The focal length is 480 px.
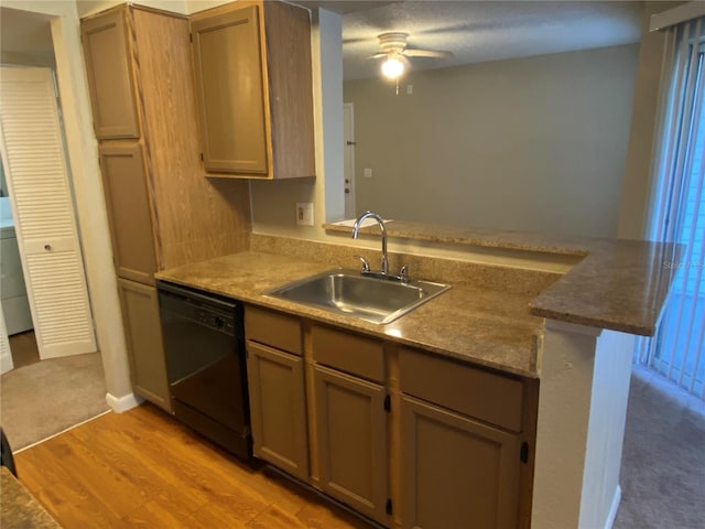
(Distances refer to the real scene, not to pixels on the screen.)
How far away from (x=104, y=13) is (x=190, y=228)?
42.3 inches

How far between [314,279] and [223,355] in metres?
0.54

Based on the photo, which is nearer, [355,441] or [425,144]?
[355,441]

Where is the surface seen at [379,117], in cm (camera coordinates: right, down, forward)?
(35, -189, 617)

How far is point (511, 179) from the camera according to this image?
17.4 ft

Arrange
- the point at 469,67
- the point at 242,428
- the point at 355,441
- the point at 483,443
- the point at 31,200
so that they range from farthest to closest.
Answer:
the point at 469,67
the point at 31,200
the point at 242,428
the point at 355,441
the point at 483,443

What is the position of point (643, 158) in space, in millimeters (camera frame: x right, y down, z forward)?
(1921, -701, 3158)

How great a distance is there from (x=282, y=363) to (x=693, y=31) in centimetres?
300

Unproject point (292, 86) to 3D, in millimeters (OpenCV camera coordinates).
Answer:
(-285, -845, 2275)

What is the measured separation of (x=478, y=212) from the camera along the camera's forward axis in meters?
5.63

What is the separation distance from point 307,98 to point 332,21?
408mm

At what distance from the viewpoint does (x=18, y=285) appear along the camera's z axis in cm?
385

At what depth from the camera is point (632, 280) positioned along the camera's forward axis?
4.31 ft

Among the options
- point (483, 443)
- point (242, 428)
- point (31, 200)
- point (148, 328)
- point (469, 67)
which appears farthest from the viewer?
point (469, 67)

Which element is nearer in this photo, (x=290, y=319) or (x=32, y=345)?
(x=290, y=319)

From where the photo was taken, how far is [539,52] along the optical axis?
4.77 metres

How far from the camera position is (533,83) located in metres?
4.98

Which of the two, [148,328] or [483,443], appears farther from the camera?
[148,328]

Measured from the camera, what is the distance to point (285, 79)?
2230mm

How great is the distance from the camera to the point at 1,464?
3.40 feet

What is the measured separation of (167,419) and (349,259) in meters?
1.40

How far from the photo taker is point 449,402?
1.49 metres

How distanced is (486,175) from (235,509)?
4.49m
